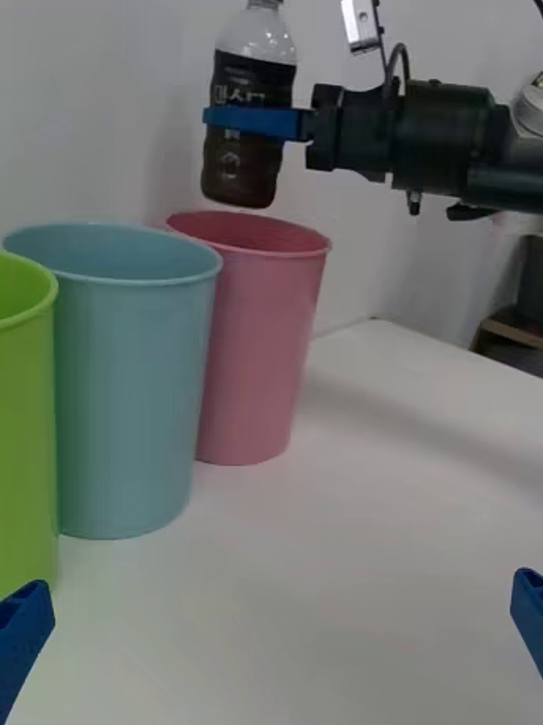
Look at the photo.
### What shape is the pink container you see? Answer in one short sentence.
It is a round, open-topped container that narrows toward the base.

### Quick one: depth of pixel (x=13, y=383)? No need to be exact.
I'd say 12 in.

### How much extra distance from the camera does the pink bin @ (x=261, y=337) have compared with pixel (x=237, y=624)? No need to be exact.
About 5 in.

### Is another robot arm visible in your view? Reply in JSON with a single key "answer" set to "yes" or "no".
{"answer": "yes"}

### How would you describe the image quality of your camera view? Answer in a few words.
Slightly soft, with even indoor lighting.

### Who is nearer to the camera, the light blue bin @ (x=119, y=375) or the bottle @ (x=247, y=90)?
Going with the light blue bin.

